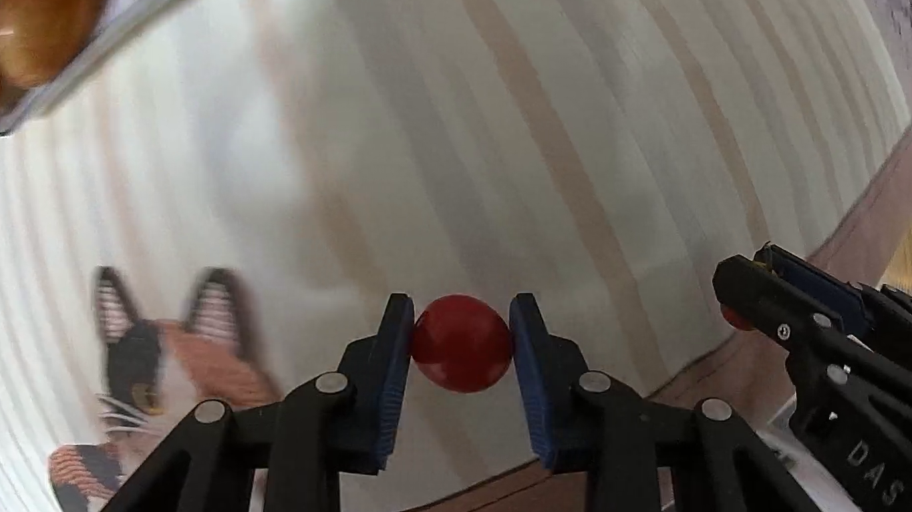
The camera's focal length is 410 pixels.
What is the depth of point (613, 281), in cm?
14.9
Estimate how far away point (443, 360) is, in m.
0.10
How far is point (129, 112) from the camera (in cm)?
14.0
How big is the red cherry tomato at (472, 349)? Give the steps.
Real size ~ 2.7 cm
Edge pixels: (416, 321), (507, 367)
Size in pixels = sqrt((507 - 416)**2 + (367 - 321)**2) = 102 px
